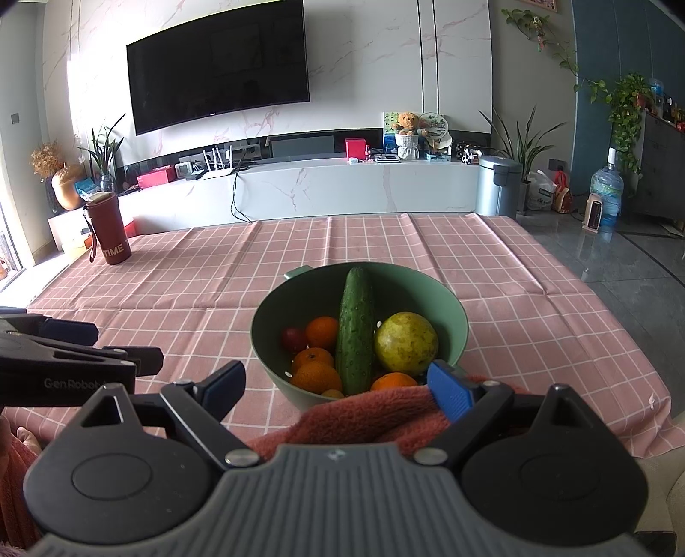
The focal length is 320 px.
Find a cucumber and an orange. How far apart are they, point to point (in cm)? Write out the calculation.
Cucumber: at (355, 329), depth ≈ 31.0 cm
Orange: at (315, 378), depth ≈ 26.5 cm
Gap across the image ≈ 5.1 cm
Depth gap = 31.0 - 26.5 = 4.5 cm
Distance = √(gap across the image² + depth gap²) = √(5.1² + 4.5²) = 6.8 cm
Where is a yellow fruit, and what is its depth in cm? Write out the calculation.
Pixel: (405, 341)
Edge pixels: (375, 335), (437, 350)
Size in pixels = √((437 - 375)² + (350 - 335)²) = 64 px
Actual size ≈ 6.1 cm
Depth = focal length · actual size / size in pixels = 320 · 6.1 / 64 = 30.5 cm
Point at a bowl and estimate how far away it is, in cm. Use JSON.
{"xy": [310, 292], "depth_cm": 35.5}
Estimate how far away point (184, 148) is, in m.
1.862
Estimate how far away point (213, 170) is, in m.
1.898
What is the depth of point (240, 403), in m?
0.301
